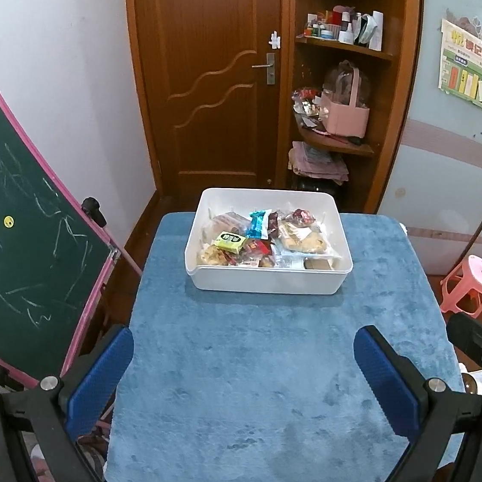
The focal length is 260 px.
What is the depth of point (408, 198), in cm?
97.7
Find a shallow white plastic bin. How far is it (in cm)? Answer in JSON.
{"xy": [268, 282], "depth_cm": 47.6}
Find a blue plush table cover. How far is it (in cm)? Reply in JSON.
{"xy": [268, 374], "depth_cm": 40.3}
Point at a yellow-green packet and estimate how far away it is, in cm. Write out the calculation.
Position in the image: (230, 241)
Endpoints: (216, 237), (243, 246)
Span in the image = √((243 − 216)² + (246 − 237)²) = 28 px
True span ≈ 5.8 cm
Distance = focal length × true span / span in the image = 260 × 5.8 / 28 = 53.9 cm
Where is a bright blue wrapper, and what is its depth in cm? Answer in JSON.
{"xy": [258, 224], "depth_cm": 55.1}
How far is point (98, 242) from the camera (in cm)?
72.1
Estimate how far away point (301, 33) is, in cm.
97.0
